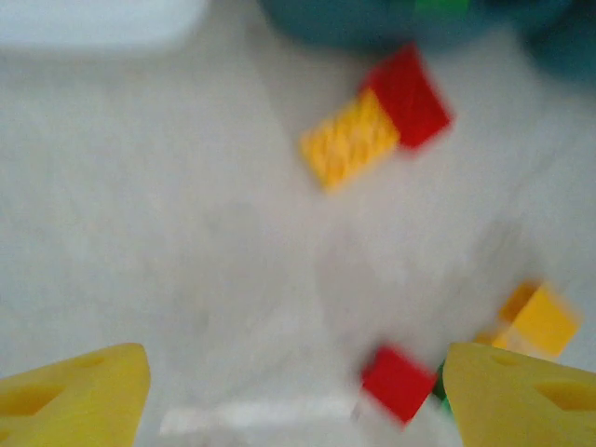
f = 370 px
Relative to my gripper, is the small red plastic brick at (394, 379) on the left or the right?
Right

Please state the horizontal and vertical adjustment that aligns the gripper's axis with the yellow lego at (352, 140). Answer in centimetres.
3.2 centimetres right, then 2.7 centimetres up

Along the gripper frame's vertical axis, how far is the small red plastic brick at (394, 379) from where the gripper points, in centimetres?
9.2 centimetres down

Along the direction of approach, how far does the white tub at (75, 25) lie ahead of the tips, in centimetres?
Approx. 15.1 centimetres

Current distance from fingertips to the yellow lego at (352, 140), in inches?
Approx. 5.3 inches

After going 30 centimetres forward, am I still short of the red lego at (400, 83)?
No

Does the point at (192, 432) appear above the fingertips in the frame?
No

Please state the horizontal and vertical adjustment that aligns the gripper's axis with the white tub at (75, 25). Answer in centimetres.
11.5 centimetres left, then 8.3 centimetres up

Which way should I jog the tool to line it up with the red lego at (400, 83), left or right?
Right

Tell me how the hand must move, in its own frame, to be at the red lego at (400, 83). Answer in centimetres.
5.8 centimetres right, then 5.5 centimetres up, then 14.3 centimetres forward

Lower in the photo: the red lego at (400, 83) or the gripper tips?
The gripper tips

